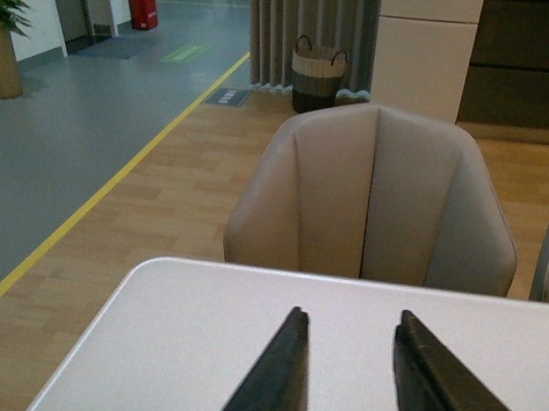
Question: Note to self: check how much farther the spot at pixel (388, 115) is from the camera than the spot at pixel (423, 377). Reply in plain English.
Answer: The spot at pixel (388, 115) is farther by 28 in.

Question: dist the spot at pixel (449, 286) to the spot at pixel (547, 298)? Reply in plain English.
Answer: Around 6 in.

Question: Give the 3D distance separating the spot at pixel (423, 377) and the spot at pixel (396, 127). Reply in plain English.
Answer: It comes to 30 in.

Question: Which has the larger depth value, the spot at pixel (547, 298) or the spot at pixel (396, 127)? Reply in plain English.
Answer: Farther: the spot at pixel (396, 127)

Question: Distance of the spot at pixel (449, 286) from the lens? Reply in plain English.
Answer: Roughly 30 in.

